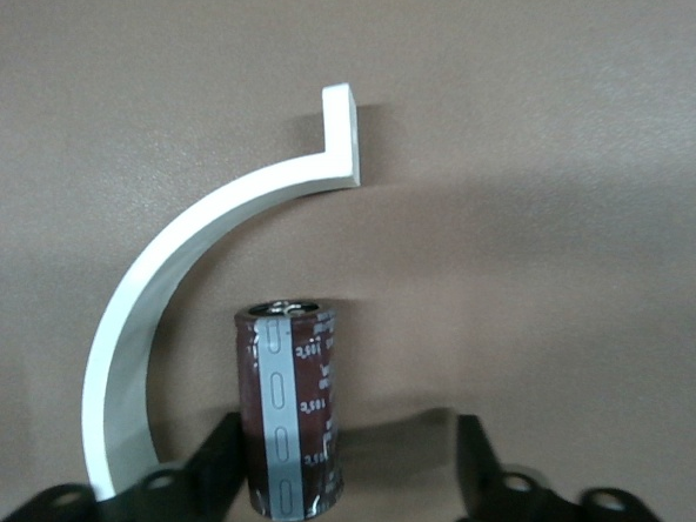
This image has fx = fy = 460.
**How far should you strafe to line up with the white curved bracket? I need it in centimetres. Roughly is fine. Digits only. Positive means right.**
-7

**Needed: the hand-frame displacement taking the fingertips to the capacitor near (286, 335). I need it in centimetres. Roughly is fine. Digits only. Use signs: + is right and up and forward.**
[-2, +5, -3]

